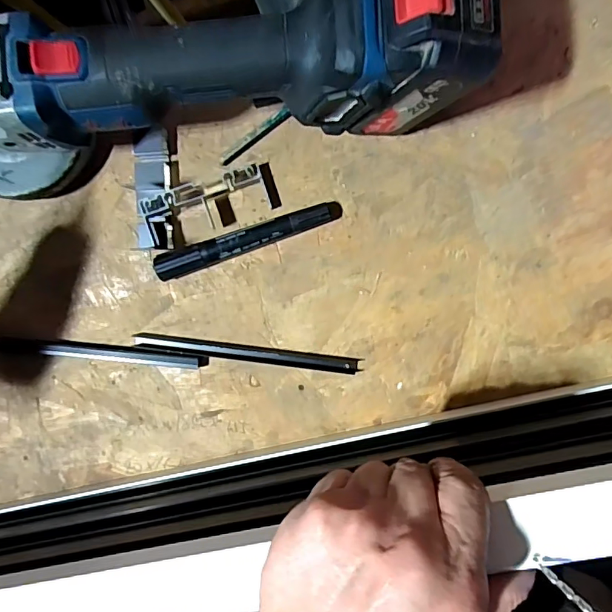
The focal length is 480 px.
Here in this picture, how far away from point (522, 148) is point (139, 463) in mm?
388

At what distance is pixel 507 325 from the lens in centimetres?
35.3

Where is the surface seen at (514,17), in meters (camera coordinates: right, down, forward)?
(0.145, -0.201, 0.331)

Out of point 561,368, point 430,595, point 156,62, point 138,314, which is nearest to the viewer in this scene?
point 430,595

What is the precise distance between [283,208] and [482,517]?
24.8 centimetres

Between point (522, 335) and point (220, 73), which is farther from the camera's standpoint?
point (522, 335)

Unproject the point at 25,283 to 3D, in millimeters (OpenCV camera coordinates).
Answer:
(-236, -19, 401)

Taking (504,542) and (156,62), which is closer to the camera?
(504,542)

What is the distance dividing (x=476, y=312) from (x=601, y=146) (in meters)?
0.143

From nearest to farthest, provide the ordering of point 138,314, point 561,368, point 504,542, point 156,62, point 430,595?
point 430,595, point 504,542, point 156,62, point 561,368, point 138,314

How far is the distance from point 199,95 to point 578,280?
11.39 inches

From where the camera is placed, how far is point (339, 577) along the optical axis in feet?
0.673

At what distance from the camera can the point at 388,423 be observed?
1.221 ft

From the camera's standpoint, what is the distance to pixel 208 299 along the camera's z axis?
1.247 ft

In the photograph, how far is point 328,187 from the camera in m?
0.359

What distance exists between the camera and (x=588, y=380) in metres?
0.349

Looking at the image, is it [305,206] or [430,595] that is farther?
[305,206]

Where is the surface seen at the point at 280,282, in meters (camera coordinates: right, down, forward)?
(-0.020, -0.018, 0.372)

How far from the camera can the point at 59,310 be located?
0.398 m

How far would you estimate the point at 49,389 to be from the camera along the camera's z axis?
405 mm

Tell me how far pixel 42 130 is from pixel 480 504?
323 millimetres

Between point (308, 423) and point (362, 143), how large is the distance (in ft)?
0.723

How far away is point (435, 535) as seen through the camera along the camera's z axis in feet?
0.663
